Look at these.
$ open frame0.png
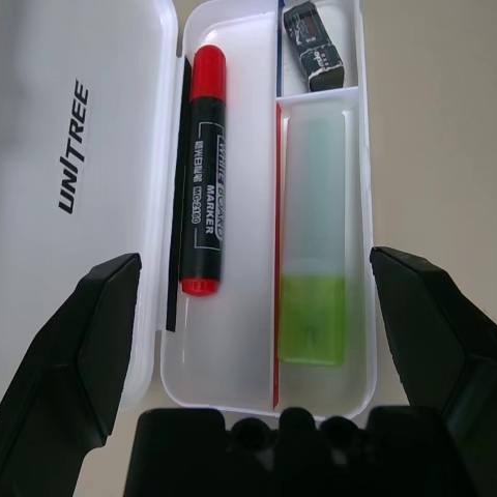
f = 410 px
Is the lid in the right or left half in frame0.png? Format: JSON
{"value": "left"}

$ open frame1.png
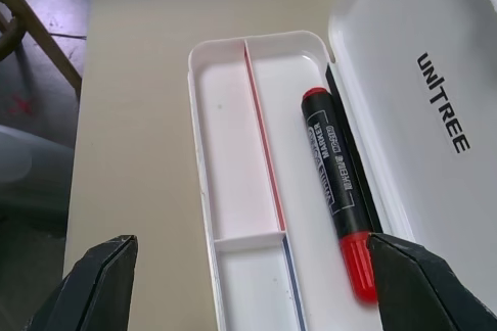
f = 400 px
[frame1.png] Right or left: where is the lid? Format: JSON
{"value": "right"}

